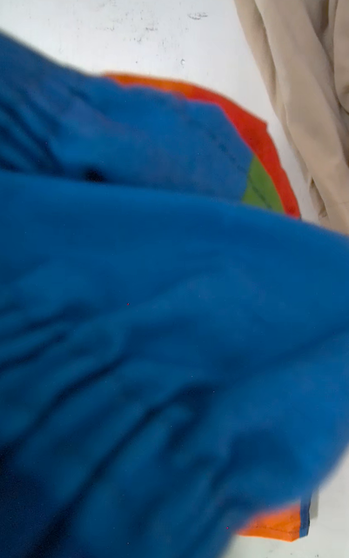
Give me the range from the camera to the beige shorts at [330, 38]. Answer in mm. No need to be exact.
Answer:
193
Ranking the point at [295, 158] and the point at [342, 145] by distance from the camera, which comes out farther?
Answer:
point at [295, 158]
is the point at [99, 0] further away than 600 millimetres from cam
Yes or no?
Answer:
No.
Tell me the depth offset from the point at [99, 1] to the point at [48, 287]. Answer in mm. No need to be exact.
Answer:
-84
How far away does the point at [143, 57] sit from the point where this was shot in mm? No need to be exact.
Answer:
236
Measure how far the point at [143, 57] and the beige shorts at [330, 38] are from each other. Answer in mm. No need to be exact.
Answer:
125
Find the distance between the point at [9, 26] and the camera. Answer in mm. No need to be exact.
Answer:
244
